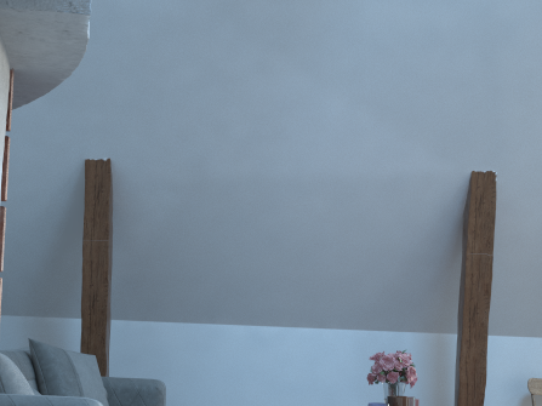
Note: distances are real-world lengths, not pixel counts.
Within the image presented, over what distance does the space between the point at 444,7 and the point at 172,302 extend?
249 cm

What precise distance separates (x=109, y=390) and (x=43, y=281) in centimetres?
120

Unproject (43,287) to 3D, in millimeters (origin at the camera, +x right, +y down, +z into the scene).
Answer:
(-1452, 540, 6766)

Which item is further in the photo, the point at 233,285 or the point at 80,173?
the point at 233,285

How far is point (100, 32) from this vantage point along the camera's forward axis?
581 cm

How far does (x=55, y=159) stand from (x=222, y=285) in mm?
1315

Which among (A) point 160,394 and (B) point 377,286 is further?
(B) point 377,286

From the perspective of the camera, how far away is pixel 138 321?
22.6 ft

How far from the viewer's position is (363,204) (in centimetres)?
636

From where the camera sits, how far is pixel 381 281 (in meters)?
6.67

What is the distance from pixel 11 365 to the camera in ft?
13.0

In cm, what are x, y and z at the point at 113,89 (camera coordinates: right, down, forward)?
(-88, -63, 599)

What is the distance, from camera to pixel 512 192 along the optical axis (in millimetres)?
6290

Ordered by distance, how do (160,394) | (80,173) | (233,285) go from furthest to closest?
(233,285) → (80,173) → (160,394)

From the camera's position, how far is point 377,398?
6827 millimetres

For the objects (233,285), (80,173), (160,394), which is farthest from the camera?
(233,285)

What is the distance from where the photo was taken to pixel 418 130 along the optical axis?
20.0ft

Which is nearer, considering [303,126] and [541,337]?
[303,126]

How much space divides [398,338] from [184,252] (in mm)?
1483

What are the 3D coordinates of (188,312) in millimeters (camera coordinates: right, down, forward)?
(-529, 699, 6842)

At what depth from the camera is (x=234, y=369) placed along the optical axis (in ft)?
22.5

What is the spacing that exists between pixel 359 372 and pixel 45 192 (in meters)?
2.28

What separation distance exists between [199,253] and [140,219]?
0.43m
